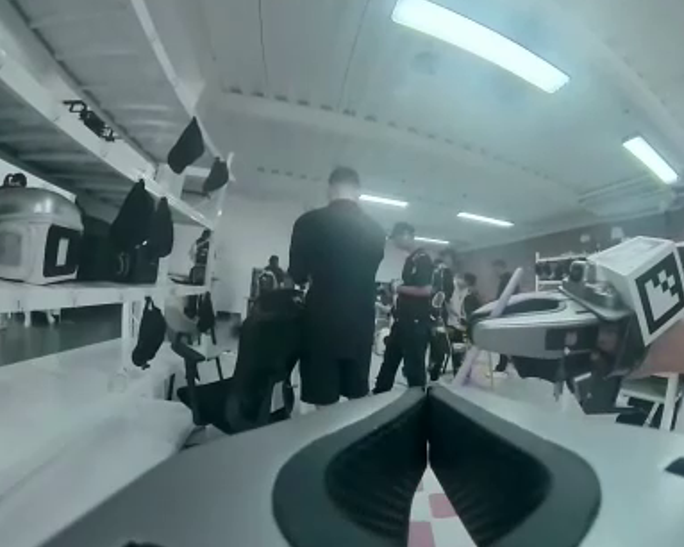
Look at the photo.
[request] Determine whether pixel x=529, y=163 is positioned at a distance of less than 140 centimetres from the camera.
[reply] No
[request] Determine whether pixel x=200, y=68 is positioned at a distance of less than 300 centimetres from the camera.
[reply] Yes
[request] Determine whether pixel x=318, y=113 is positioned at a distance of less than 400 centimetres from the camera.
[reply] Yes
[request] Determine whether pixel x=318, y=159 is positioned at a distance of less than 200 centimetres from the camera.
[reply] No
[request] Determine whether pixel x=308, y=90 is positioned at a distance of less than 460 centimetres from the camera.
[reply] Yes
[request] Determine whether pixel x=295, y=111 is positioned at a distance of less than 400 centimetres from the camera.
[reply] Yes
